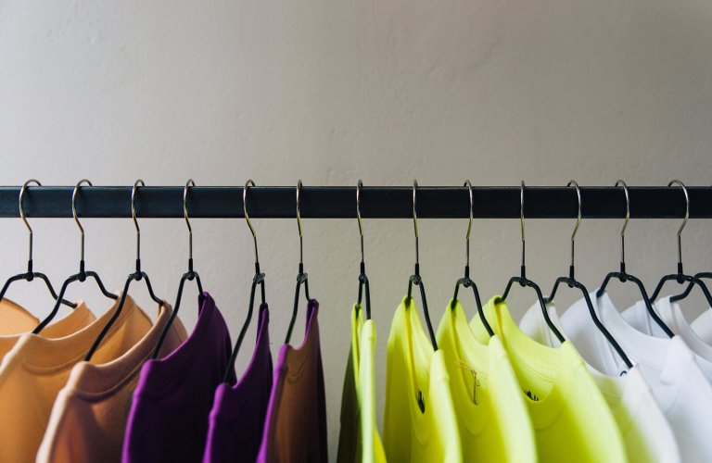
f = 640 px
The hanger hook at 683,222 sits sixty-eight centimetres from the camera.
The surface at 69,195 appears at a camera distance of sixty-four centimetres.
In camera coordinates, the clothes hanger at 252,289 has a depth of sixty-four centimetres.
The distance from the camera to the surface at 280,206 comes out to sixty-three centimetres.
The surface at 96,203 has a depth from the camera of sixty-four centimetres.
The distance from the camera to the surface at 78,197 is sixty-three centimetres.
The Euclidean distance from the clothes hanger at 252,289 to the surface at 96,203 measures eighteen centimetres.
